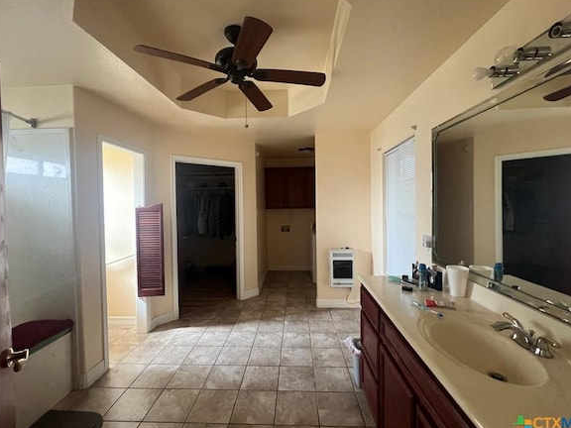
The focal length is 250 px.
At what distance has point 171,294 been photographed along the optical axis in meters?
3.30

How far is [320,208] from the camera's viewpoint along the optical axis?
3.61 m

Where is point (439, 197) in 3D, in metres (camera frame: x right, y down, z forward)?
(1.10, -0.12, 1.80)

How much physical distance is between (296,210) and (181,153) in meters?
2.90

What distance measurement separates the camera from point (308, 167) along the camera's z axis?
525 cm

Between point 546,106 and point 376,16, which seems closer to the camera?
point 546,106

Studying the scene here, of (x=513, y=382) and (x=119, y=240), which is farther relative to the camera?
(x=119, y=240)

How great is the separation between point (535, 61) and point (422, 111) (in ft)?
3.32

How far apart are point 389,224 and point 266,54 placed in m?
2.24

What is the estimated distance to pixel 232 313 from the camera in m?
3.48

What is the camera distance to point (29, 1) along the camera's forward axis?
3.98 feet

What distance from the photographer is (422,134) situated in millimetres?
2021

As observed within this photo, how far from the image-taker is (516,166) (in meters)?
1.17

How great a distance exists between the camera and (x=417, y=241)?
7.16ft

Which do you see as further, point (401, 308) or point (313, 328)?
point (313, 328)

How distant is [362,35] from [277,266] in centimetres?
481

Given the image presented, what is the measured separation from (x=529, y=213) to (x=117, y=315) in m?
4.06

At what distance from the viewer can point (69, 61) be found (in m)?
1.68

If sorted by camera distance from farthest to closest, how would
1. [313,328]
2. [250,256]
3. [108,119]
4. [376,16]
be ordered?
[250,256] > [313,328] > [108,119] > [376,16]

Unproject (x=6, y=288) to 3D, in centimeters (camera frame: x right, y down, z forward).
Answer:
(-116, 31, 107)

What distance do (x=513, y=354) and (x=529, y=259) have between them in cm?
42

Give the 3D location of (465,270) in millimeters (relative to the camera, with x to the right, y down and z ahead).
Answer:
(1079, 340, 1526)

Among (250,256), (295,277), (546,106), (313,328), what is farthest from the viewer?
(295,277)
